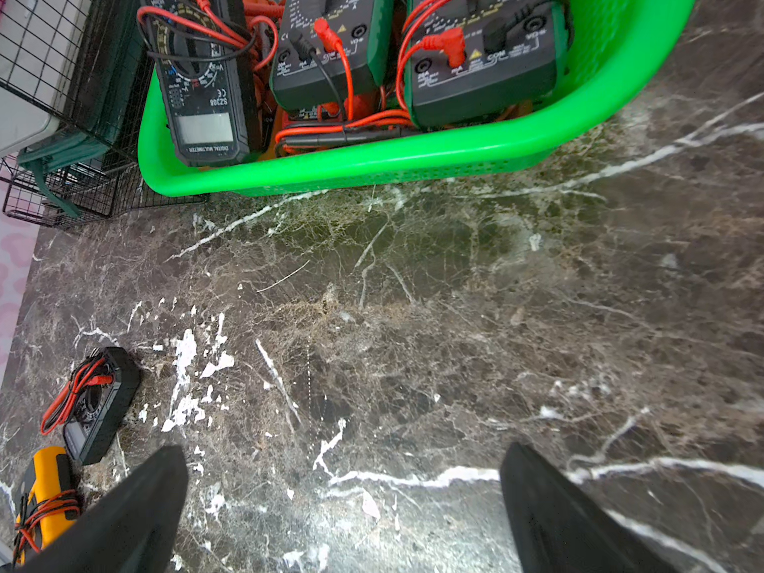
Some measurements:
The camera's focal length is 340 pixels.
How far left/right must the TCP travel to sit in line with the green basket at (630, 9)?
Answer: Right by 12.5 cm.
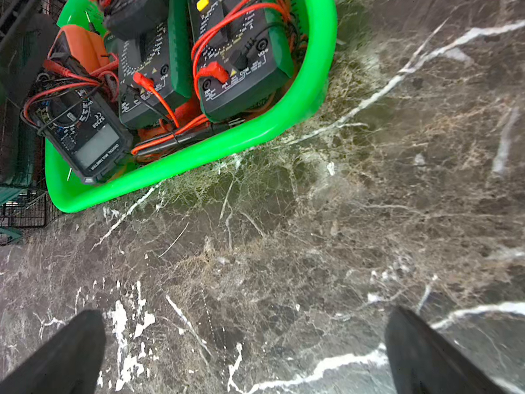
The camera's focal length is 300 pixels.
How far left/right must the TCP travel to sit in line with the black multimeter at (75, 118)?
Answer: Left by 16.4 cm.
